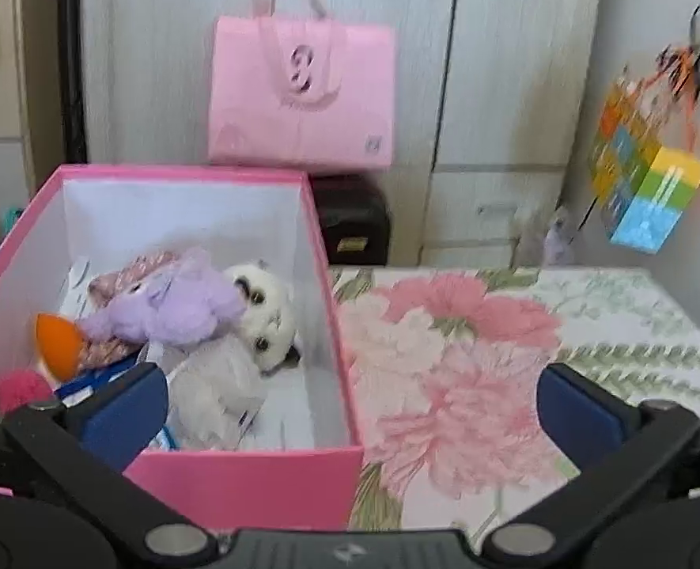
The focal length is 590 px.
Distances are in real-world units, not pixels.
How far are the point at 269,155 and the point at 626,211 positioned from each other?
60.7cm

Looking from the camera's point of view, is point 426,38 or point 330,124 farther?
point 426,38

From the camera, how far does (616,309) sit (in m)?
0.544

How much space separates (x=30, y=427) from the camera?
84 millimetres

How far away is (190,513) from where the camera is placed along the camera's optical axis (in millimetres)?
235

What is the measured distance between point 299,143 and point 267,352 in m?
0.644

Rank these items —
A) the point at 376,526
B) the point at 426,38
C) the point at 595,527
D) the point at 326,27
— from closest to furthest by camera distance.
the point at 595,527
the point at 376,526
the point at 326,27
the point at 426,38

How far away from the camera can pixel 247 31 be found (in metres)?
0.929

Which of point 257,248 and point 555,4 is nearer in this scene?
point 257,248

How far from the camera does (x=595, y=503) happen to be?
0.224ft

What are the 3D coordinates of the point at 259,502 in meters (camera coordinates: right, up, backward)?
(-0.038, -0.092, -0.236)

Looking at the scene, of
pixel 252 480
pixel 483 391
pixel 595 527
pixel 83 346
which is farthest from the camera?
pixel 483 391

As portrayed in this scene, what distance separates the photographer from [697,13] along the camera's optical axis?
829 millimetres

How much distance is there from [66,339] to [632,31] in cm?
116.3

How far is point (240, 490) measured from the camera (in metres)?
0.230

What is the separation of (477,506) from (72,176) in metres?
0.382

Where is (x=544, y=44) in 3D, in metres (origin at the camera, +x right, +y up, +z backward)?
(0.413, 0.497, -1.122)

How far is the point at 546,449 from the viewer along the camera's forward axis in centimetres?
38.3

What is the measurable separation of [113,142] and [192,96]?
0.587 feet

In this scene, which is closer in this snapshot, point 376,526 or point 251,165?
point 376,526

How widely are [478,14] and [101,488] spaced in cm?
116.9

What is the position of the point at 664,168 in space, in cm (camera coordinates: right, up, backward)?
(50.0, 17.4, -83.0)

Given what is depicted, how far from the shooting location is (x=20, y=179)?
1135mm
